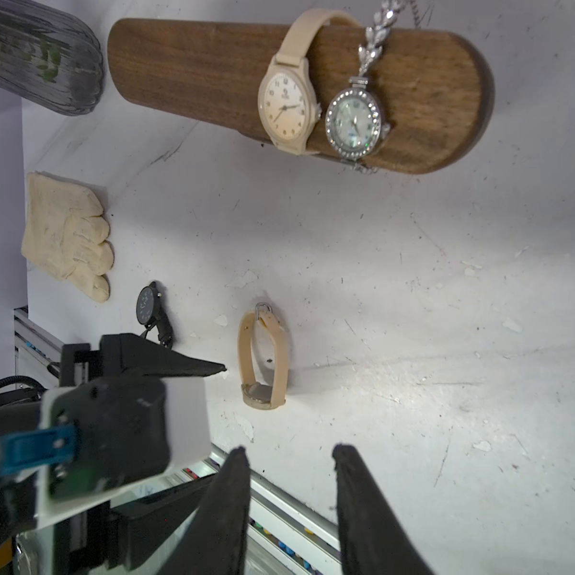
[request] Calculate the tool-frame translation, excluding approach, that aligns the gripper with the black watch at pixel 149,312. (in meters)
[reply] 0.154 m to the left and 0.097 m down
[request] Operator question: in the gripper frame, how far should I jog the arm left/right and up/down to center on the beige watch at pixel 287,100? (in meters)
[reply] 0.003 m to the left and 0.091 m up
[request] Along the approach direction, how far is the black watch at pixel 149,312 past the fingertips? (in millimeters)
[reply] About 235 mm
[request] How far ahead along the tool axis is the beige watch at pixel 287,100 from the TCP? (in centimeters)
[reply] About 10.8 cm
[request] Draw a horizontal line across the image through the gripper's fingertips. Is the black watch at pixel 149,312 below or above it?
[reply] Above
